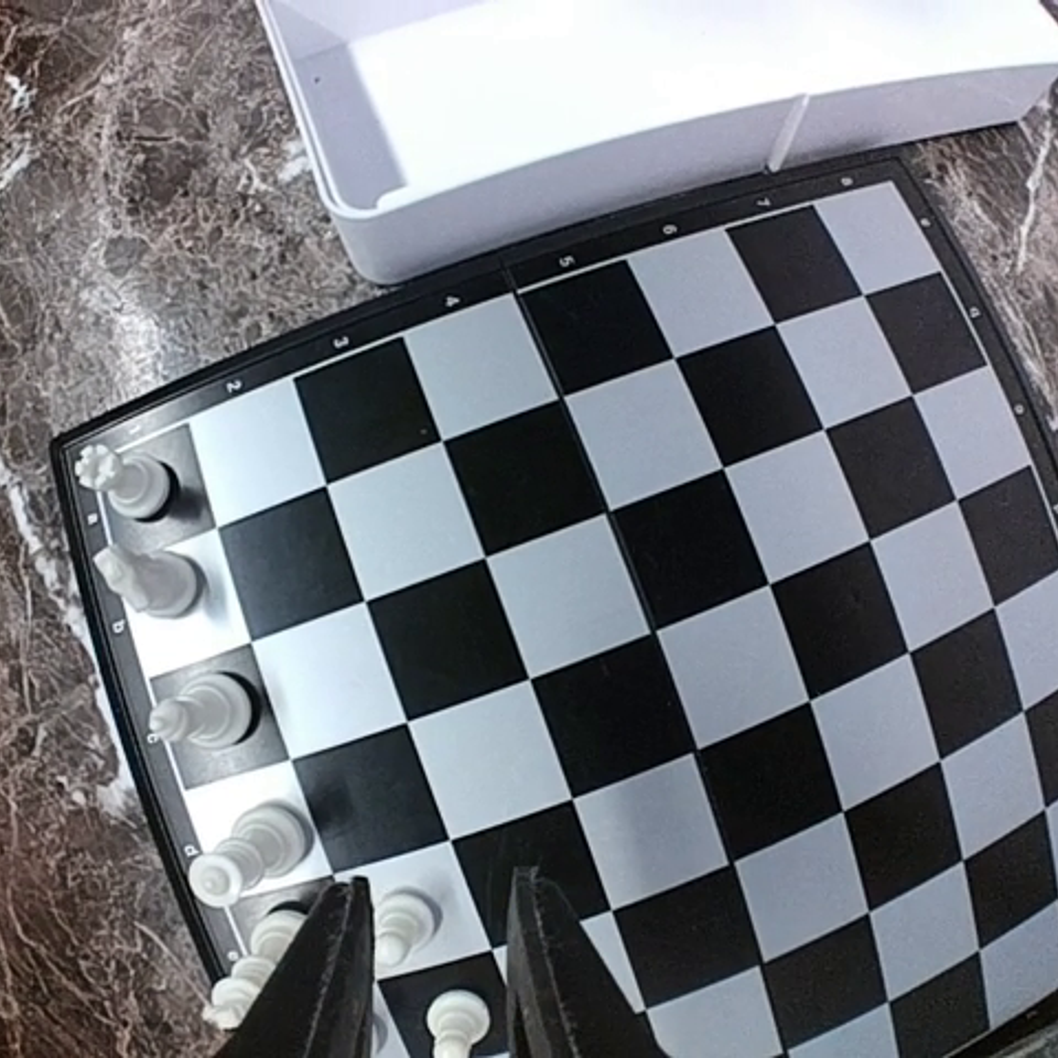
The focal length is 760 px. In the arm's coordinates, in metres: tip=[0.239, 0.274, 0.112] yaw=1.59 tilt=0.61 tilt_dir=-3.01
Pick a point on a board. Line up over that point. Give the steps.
Board: at (635, 554)
Spot straight below the gripper: (469, 799)
Error right in the picture ≈ 0.041 m
Error up in the picture ≈ 0.059 m
Picture right, in the arm's axes = (cos(yaw), sin(yaw)) = (cos(1.59), sin(1.59)) = (-0.019, 1.000)
Picture up, in the arm's axes = (-sin(yaw), cos(yaw)) = (-1.000, -0.019)
Move = error right · picture right + error up · picture up = 0.041 · (-0.019, 1.000) + 0.059 · (-1.000, -0.019) = (-0.060, 0.040) m
Target = tip + move = (0.239, 0.274) + (-0.060, 0.040) = (0.179, 0.314) m
Length of the move = √((-0.060)² + 0.040²) = 0.072 m
Already lined up (within 0.02 m)? 0.072 ≥ 0.02, so no
